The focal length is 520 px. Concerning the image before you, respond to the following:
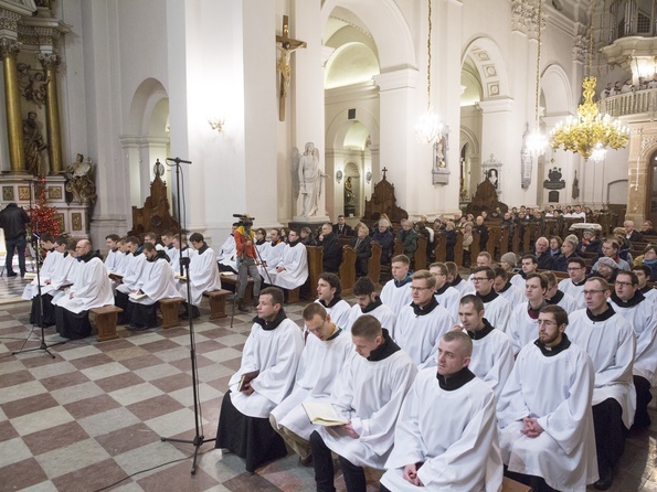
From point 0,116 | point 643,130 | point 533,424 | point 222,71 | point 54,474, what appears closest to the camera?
point 533,424

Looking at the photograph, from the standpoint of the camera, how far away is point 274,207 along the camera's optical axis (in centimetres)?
1213

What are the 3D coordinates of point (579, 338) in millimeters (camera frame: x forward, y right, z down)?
(4395, 2151, 791)

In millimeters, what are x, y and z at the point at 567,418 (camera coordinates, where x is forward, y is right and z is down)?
(3308, 1540, 1115)

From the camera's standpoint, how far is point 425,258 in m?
12.6

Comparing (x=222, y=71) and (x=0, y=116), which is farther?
(x=0, y=116)

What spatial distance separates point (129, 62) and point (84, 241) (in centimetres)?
912

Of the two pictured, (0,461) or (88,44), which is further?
(88,44)

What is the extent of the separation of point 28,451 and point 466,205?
2162cm

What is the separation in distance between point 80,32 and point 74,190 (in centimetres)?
489

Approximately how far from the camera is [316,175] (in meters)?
12.5

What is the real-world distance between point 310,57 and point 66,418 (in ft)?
34.4

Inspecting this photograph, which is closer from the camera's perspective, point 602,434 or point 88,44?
point 602,434

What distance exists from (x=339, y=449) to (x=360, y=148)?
23.3 m

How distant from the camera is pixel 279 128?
1243 centimetres

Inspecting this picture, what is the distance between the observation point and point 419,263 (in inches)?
486

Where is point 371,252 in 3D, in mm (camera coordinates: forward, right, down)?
(10862, 909, 128)

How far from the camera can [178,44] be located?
12.0m

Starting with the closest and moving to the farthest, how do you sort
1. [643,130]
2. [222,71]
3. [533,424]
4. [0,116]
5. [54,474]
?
[533,424], [54,474], [222,71], [0,116], [643,130]

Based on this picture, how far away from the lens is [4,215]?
12.3 metres

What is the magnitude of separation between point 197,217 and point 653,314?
9753 mm

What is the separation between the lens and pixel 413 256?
12164mm

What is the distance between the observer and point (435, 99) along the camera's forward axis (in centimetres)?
1740
